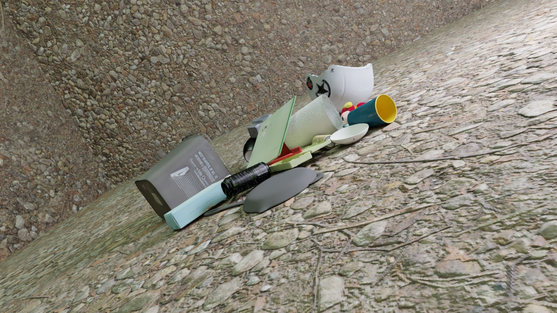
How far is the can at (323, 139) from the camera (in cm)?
111.2
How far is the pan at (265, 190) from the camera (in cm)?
96.5
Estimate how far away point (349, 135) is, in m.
1.03
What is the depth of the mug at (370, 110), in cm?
107.8
